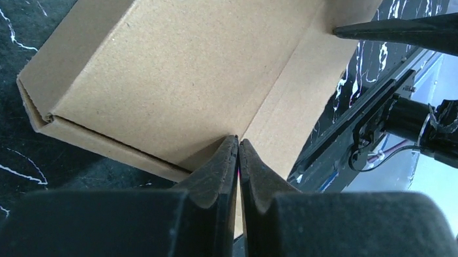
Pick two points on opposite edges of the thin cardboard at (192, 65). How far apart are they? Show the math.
True span ~ 18.0 cm
Opposite edges: (27, 65), (346, 65)
Span in pixels = 346 - 27 = 319 px
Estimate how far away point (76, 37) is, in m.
0.10
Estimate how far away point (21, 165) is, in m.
0.13
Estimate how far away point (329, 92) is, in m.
0.19
